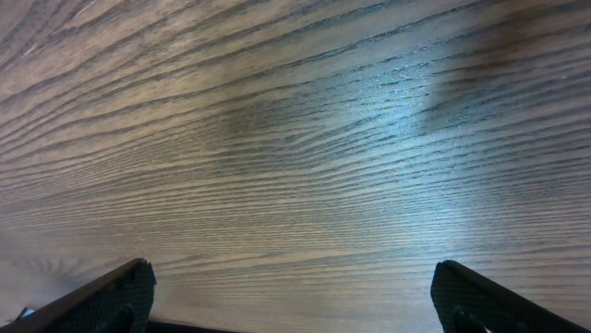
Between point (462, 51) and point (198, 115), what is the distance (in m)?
0.099

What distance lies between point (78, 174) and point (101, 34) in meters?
0.118

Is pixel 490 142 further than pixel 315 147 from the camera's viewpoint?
No

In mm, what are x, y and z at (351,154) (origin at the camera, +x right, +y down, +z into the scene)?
(24, -5, 124)

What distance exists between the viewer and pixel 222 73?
11.0 centimetres

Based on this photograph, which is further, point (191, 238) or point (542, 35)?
point (191, 238)

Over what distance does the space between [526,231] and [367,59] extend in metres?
0.109

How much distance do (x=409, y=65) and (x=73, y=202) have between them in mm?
246

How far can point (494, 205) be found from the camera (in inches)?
4.95

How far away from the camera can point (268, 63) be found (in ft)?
0.336

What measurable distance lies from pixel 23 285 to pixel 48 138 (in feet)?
1.794

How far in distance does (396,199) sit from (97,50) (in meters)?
0.139

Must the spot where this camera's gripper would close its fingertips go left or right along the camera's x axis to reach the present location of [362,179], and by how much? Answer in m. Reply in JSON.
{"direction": "right", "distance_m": 0.031}

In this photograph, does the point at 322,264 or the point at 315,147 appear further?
the point at 322,264

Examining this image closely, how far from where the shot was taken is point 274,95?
112 mm

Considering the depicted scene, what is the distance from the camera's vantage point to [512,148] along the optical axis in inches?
4.10

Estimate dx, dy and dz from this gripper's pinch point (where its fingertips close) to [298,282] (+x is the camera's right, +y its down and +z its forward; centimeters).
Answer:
(0.5, 5.6, 13.7)

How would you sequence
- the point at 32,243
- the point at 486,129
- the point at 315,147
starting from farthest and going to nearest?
the point at 32,243 → the point at 315,147 → the point at 486,129

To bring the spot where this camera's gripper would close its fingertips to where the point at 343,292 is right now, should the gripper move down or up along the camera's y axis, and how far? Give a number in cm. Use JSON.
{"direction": "down", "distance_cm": 6.2}

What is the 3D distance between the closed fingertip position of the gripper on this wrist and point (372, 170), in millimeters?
57

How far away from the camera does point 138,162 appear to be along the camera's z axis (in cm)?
16.4

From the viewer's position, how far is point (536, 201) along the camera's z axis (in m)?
0.118

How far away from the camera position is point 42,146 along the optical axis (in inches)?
6.93

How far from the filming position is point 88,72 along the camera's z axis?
0.125 m

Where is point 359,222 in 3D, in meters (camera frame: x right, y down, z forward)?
(0.035, 0.030, 0.157)

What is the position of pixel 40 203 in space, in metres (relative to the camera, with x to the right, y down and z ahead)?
(-0.206, 0.031, 0.241)

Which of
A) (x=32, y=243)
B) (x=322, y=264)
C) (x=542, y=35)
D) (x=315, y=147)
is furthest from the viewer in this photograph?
(x=32, y=243)
